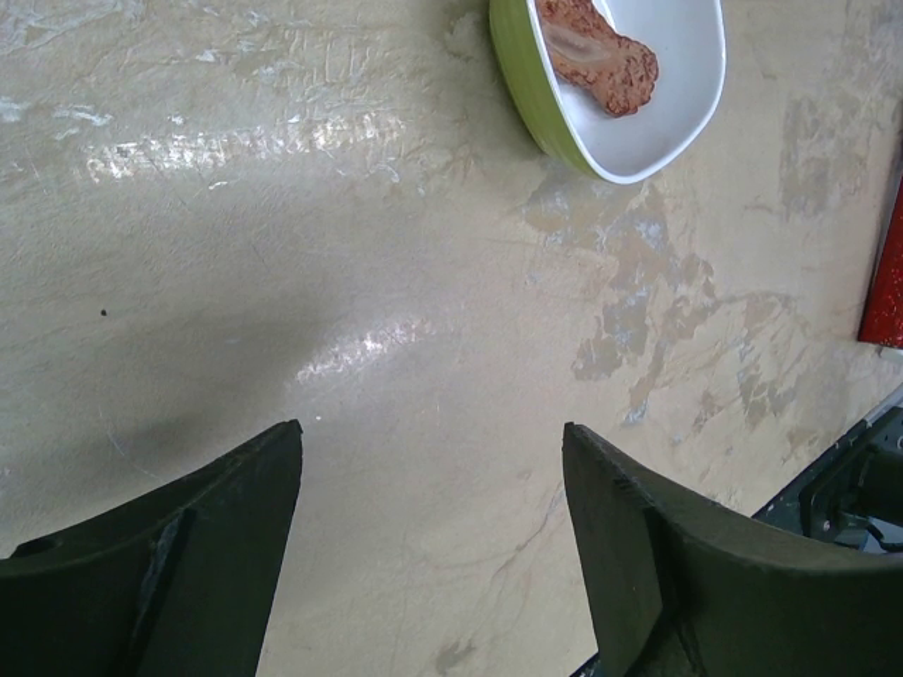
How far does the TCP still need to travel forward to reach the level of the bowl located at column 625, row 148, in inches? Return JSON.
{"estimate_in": 5.4}
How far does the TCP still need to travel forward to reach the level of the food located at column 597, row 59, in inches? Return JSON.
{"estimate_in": 6.2}
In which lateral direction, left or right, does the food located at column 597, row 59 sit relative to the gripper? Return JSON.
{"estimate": "right"}
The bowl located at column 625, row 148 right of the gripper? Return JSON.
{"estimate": true}
